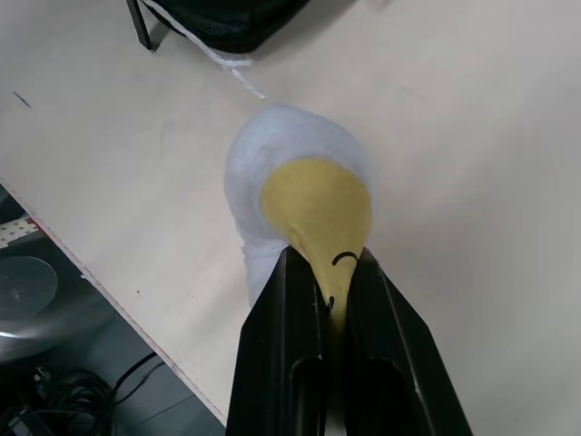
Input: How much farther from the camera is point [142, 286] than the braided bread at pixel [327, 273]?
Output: I can't spot any braided bread.
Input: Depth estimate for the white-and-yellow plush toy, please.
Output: 3.3 inches
